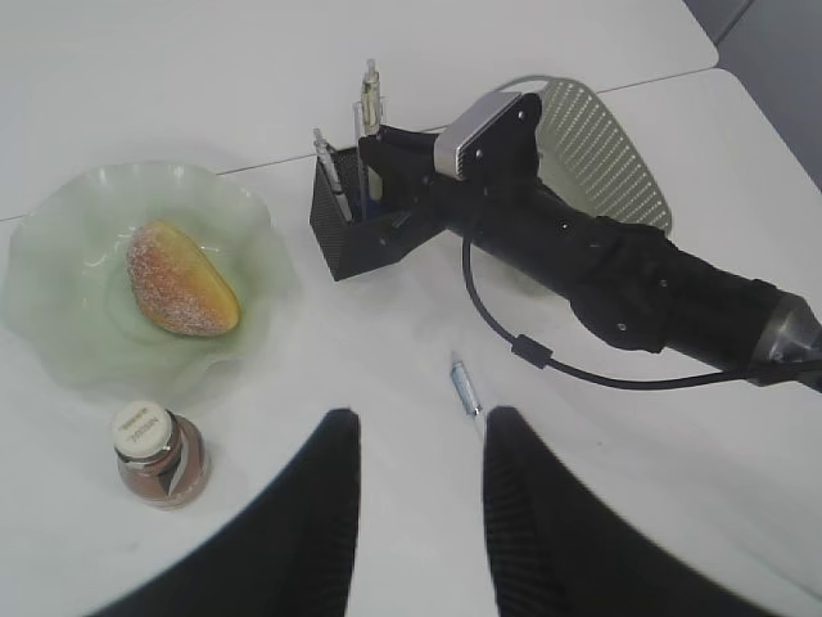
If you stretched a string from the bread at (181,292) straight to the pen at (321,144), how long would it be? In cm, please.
16.7
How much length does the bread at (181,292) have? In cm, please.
11.1
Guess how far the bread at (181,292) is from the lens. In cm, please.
51.7
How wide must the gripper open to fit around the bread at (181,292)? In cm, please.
6.8
